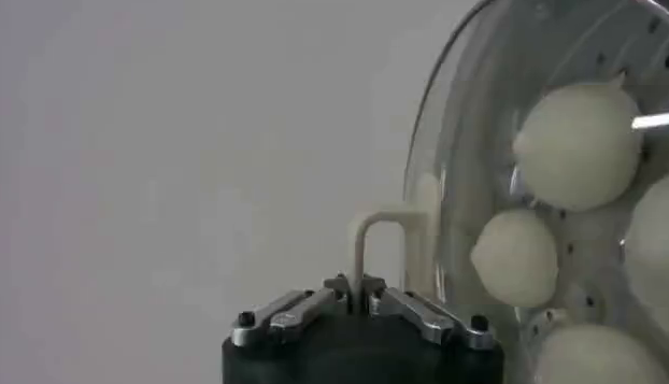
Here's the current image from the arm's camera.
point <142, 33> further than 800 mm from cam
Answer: no
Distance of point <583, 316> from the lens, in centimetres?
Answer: 23 cm
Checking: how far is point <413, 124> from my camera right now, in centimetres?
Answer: 49 cm
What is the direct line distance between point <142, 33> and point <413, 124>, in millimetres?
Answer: 377 mm
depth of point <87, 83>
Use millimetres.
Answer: 466 mm
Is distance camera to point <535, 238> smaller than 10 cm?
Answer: no
